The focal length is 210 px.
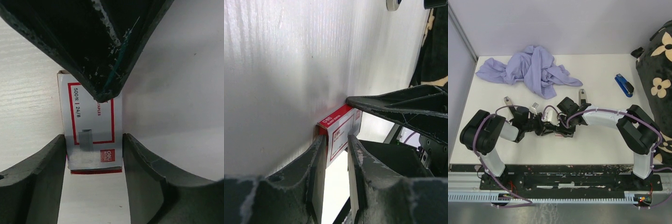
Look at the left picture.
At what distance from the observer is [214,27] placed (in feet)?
0.427

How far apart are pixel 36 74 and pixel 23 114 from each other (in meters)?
0.030

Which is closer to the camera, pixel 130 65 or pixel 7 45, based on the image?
pixel 130 65

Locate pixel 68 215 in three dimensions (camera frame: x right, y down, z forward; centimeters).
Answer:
(-3.7, 8.8, 17.7)

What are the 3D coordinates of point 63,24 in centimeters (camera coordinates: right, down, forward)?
(-1.7, -3.0, 7.1)

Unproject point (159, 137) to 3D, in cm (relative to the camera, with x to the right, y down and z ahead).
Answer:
(3.4, 1.9, 15.5)

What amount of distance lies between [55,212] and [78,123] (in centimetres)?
5.4

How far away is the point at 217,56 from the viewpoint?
137mm

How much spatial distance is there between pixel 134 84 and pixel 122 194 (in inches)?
3.62

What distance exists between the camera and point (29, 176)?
0.235 ft

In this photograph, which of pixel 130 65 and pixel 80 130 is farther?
pixel 80 130

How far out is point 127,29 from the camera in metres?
0.079

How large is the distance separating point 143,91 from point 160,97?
13mm

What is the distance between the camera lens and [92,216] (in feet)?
0.586

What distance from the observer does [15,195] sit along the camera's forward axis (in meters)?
0.051

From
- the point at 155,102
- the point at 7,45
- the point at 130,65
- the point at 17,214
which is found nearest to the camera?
the point at 17,214

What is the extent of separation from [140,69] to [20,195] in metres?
0.105

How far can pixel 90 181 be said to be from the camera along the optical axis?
165 millimetres

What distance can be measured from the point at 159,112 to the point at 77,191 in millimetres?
91

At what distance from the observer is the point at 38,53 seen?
12.8 cm

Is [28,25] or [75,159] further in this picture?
[75,159]

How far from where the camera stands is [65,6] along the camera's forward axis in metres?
0.067

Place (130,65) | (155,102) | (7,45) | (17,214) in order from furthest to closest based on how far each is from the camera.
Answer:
(155,102) > (7,45) > (130,65) > (17,214)
